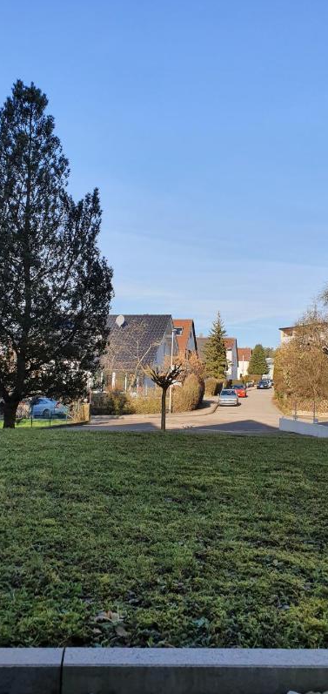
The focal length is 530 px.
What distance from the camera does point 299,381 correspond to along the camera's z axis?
28081mm

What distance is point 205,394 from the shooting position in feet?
143

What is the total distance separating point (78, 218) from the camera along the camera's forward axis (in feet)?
43.2

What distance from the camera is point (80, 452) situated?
256 inches

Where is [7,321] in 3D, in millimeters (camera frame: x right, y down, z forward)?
(-3620, -578, 12211)

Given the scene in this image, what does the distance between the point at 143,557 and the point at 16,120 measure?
40.2ft

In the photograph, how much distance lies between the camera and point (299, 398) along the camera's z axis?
2871 centimetres

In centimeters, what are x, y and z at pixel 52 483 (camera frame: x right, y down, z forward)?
(-104, 128, 489)

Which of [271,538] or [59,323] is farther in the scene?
[59,323]

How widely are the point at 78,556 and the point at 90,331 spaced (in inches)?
405

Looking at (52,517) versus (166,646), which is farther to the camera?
(52,517)

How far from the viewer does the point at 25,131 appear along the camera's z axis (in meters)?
12.9

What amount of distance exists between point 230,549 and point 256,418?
21.9m

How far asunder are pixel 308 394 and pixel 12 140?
68.4 feet

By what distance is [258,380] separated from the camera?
70.3 meters

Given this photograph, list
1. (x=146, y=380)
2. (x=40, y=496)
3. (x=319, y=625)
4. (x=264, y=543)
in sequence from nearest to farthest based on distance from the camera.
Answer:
(x=319, y=625) < (x=264, y=543) < (x=40, y=496) < (x=146, y=380)

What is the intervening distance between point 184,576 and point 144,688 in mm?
1043

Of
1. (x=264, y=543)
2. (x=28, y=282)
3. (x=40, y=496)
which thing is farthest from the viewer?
(x=28, y=282)

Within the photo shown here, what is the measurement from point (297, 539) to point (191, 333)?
50.0 metres

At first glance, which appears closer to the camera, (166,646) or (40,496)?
(166,646)

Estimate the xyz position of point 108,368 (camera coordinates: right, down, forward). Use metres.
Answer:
(-3.08, 1.22, 29.13)

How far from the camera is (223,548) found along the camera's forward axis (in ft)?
11.1

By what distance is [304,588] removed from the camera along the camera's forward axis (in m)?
2.85
